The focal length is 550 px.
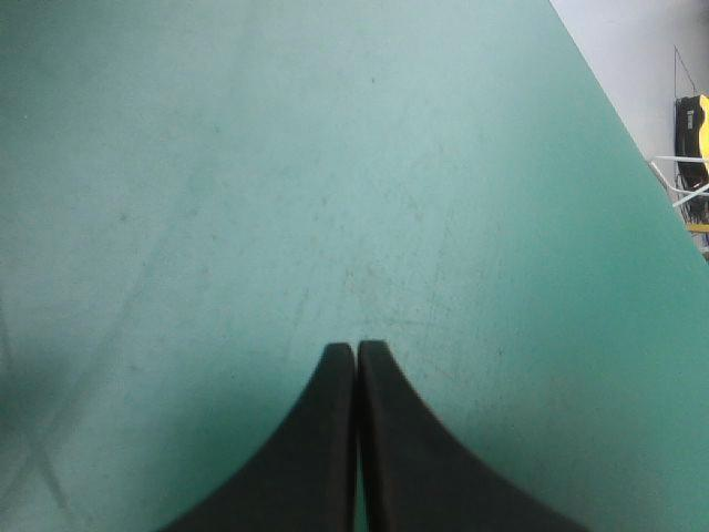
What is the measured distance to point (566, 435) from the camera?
0.405m

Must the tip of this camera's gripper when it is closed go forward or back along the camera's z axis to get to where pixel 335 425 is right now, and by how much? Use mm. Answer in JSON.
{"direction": "back", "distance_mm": 37}

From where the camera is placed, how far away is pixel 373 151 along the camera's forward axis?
29.5 cm

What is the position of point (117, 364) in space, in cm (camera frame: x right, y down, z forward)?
(-7.6, 4.1, 18.1)

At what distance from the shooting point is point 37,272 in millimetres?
168

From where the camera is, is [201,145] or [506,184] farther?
[506,184]

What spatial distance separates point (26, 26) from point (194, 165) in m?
0.069

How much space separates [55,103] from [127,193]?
3.6 centimetres

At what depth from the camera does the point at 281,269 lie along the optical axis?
23.7 centimetres

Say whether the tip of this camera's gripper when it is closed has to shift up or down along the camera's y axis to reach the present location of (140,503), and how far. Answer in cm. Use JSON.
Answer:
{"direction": "down", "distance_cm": 5.5}

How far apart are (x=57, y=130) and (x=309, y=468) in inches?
6.06

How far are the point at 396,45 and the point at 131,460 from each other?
0.257 metres

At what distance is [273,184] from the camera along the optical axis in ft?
0.791

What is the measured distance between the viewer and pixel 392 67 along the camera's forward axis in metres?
0.320

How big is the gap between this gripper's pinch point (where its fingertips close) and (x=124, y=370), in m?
0.099

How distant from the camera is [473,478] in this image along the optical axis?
0.068 m

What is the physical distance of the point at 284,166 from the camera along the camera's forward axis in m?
0.247

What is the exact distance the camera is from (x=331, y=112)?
10.87 inches

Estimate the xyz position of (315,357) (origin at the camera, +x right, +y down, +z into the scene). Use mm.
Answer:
(-15, 53, 243)

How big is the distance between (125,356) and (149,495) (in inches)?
1.82

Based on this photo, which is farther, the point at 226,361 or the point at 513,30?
the point at 513,30

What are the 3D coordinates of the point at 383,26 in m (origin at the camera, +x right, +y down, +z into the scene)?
(0.020, -0.124, 0.320)

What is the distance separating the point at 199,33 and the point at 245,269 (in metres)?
0.098

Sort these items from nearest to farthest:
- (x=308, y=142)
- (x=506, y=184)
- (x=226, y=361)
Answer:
1. (x=226, y=361)
2. (x=308, y=142)
3. (x=506, y=184)

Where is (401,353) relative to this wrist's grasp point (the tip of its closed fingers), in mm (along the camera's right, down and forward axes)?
(25, 28, 166)

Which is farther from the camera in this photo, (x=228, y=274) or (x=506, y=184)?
(x=506, y=184)

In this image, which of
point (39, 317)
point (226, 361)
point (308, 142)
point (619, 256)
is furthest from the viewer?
point (619, 256)
